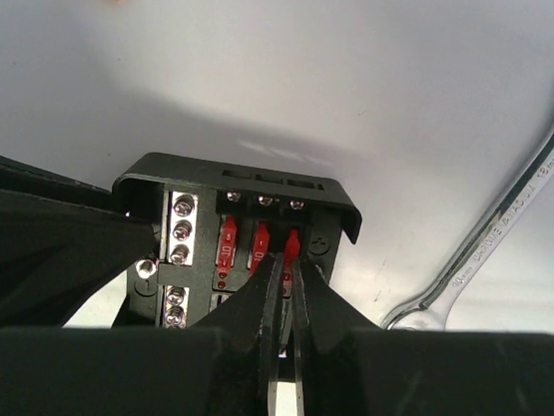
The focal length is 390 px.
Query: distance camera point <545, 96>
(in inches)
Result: 6.2
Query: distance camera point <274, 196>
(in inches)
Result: 5.4
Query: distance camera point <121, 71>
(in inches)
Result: 5.9
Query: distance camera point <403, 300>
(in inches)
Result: 7.7
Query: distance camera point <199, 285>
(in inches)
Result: 6.1
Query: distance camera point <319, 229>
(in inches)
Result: 5.9
